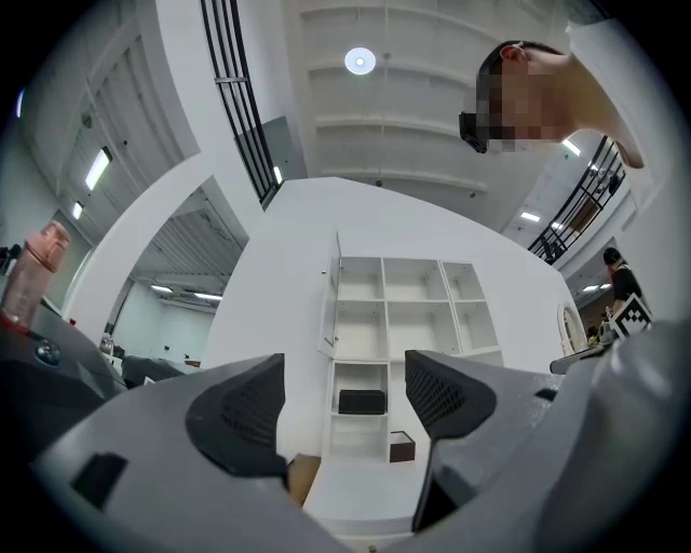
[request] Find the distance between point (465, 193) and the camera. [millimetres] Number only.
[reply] 4292
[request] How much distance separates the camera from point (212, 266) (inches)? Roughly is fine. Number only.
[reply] 98
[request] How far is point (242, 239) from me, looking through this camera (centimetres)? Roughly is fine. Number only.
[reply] 162
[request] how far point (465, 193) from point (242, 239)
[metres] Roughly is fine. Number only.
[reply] 6.11
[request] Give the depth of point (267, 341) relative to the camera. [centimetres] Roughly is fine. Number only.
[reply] 101
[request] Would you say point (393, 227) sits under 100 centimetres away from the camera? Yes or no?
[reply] no
